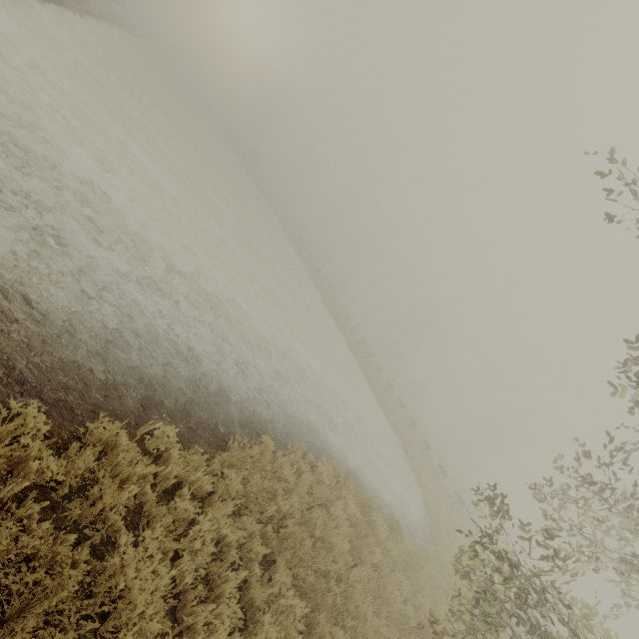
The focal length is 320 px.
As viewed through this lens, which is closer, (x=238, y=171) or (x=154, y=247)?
(x=154, y=247)

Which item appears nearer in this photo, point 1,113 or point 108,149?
point 1,113

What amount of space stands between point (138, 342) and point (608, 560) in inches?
408

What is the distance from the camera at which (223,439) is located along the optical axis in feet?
20.6

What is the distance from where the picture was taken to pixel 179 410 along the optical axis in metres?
5.75

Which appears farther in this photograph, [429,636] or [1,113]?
[429,636]

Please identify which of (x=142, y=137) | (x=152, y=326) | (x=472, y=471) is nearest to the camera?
(x=152, y=326)

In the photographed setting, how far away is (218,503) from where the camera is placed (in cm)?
479

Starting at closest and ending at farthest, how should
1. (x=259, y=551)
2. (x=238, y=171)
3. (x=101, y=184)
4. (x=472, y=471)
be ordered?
(x=259, y=551) → (x=101, y=184) → (x=238, y=171) → (x=472, y=471)

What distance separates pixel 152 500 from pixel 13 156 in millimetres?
7319

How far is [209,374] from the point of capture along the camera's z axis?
7332 mm

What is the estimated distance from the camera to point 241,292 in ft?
44.5

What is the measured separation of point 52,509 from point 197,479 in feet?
5.89

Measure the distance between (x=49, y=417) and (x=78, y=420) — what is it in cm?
33

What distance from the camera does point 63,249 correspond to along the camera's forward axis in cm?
593

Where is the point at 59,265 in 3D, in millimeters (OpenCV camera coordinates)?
(-4525, -947, 5559)

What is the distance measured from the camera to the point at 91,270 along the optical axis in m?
6.21

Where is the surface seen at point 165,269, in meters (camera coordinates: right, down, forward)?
(-4.33, -1.42, 8.97)

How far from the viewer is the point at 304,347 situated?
16.6m
